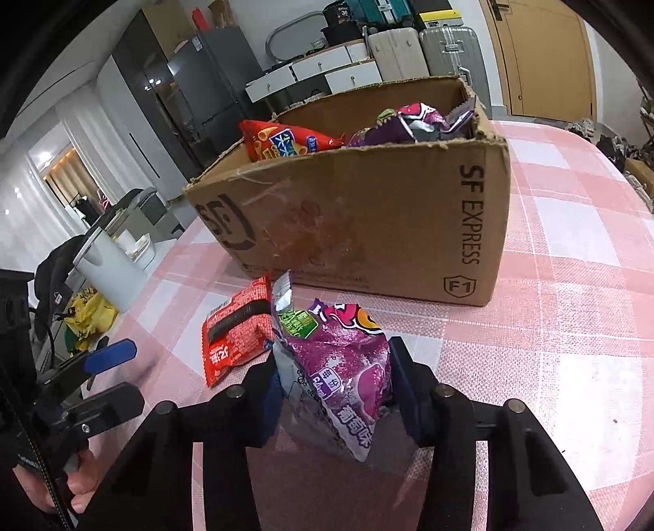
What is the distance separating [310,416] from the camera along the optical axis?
0.281 feet

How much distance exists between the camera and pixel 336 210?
0.361ft

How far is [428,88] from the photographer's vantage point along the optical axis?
0.154 meters

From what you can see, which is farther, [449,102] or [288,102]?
[288,102]

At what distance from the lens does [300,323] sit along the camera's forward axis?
0.103 metres

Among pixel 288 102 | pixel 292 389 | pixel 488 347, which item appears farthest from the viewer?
pixel 288 102

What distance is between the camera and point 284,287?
112mm

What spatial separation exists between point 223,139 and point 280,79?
828 millimetres

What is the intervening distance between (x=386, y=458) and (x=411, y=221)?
0.369 ft

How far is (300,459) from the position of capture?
0.112 metres

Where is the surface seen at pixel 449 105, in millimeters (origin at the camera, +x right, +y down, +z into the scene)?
(95, -151, 158)

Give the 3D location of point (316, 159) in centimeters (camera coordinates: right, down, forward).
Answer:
(-0.8, -4.9, 9.1)

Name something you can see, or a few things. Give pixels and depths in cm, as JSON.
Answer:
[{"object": "cardboard box", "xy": [368, 217], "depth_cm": 10.6}, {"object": "snack bag", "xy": [339, 368], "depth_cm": 8.4}]

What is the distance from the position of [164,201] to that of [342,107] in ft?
12.145

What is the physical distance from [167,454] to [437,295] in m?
0.144

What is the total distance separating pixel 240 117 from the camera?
1.596 meters

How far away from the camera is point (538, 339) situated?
0.105 meters

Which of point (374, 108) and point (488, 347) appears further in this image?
point (374, 108)
